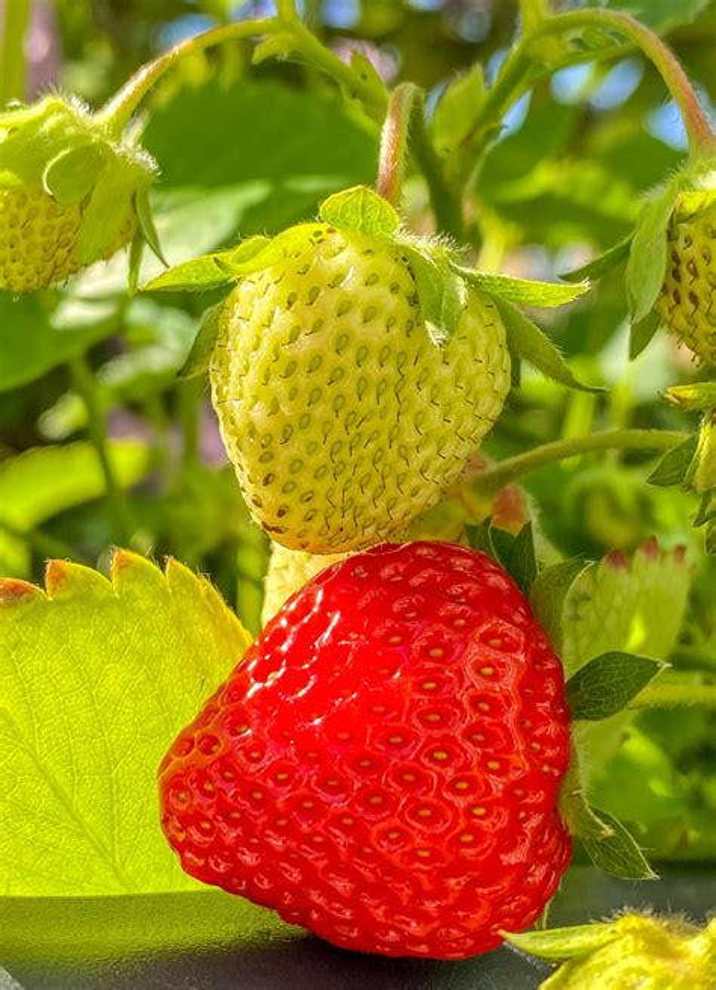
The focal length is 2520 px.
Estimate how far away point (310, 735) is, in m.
0.208
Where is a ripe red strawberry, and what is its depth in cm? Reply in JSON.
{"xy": [384, 761], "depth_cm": 20.6}
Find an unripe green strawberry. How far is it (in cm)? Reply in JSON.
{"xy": [349, 390], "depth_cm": 20.5}
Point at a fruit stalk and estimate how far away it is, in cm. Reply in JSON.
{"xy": [573, 449], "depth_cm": 23.8}
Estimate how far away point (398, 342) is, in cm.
20.6
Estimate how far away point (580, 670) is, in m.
0.215
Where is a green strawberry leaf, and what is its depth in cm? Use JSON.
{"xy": [650, 251], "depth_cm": 21.9}
